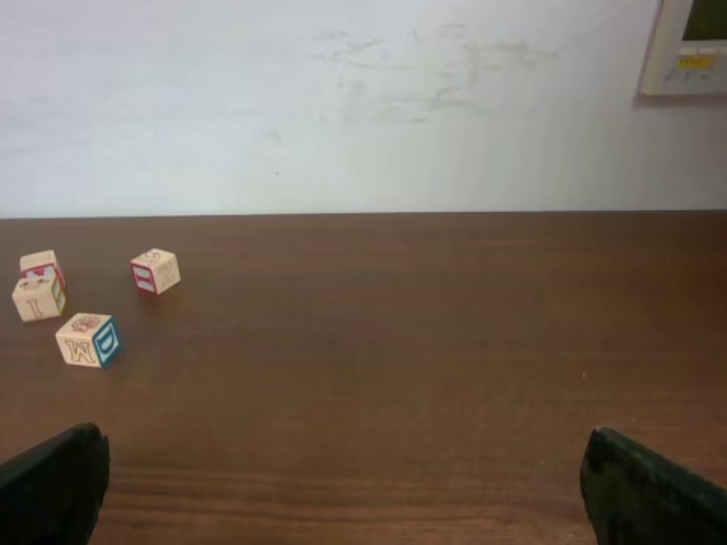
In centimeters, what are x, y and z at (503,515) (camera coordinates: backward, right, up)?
(-26.9, 7.6, -13.2)

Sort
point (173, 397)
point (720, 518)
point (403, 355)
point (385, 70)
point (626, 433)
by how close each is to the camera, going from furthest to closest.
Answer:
point (385, 70)
point (403, 355)
point (173, 397)
point (626, 433)
point (720, 518)

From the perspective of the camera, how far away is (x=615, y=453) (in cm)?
8.6

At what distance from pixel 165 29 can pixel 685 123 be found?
606 mm

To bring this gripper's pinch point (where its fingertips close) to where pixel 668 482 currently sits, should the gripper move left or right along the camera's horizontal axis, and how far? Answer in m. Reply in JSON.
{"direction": "right", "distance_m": 0.049}

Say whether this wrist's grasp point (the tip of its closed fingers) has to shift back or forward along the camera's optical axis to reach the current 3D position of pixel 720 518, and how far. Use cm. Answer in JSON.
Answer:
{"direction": "back", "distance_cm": 3.1}

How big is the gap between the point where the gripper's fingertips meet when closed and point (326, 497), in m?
0.20

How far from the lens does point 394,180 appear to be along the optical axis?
0.62 metres

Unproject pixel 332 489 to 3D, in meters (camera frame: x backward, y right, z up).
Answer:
(-0.281, -0.018, -0.125)

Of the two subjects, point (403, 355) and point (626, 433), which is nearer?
point (626, 433)

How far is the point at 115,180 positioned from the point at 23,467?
617mm

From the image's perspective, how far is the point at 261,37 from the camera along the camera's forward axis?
53.1cm

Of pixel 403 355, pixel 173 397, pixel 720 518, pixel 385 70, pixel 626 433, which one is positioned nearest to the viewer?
pixel 720 518

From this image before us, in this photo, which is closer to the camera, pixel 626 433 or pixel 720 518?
pixel 720 518

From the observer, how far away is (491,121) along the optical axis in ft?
1.92

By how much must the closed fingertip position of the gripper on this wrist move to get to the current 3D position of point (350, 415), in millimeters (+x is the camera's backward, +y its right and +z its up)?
(-236, -5, -62)

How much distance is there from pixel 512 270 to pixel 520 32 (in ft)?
0.85

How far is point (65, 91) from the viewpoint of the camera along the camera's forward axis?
554 mm

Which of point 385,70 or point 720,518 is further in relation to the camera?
point 385,70

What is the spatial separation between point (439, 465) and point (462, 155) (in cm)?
40.9

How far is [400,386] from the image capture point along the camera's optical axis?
355 millimetres

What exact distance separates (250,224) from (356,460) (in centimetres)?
37.6

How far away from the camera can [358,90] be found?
0.56 meters

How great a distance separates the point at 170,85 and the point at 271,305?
30.2 centimetres

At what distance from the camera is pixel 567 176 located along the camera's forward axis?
62.2 centimetres

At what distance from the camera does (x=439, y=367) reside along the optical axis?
37.6 centimetres

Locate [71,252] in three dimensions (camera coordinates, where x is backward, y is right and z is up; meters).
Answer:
(-0.539, -0.329, 0.023)
